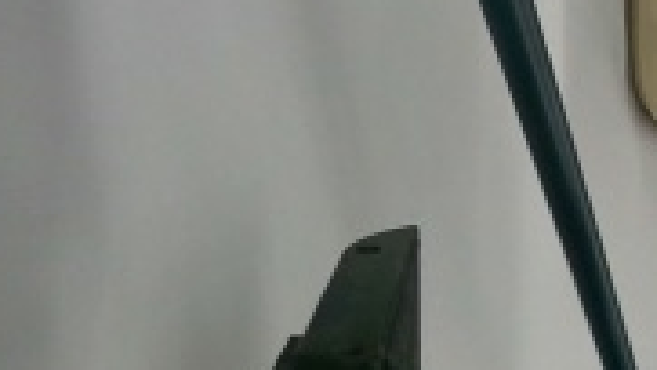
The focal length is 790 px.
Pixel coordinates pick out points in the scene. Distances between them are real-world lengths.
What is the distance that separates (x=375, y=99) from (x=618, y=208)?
13.2cm

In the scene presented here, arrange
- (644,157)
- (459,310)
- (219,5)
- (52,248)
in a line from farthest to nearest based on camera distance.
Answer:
(644,157)
(459,310)
(219,5)
(52,248)

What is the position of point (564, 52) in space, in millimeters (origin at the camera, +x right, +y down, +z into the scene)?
(75, -42, 245)

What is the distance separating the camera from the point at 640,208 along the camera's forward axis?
28.2cm

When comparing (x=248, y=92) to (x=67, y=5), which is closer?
(x=67, y=5)

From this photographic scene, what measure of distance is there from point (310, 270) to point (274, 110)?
3.1 centimetres

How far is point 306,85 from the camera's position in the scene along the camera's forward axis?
16.0cm

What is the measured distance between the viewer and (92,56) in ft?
0.421

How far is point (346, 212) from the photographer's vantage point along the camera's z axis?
0.165m

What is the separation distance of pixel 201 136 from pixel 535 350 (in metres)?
0.122

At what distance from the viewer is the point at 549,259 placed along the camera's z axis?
226 mm

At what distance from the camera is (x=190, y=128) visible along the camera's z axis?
14.0 centimetres

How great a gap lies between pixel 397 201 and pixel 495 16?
73mm

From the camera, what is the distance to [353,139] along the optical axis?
0.169 m

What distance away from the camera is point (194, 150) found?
0.140 m

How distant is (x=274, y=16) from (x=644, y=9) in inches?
6.99

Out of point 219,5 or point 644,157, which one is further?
point 644,157

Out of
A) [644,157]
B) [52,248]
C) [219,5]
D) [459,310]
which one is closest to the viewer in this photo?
[52,248]

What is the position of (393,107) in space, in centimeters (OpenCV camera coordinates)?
(1.5, -1.7, 18.0)

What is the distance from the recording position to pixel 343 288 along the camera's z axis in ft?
0.277

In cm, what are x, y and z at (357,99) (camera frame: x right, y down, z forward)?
(0.7, -1.8, 17.0)

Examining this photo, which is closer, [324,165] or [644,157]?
[324,165]
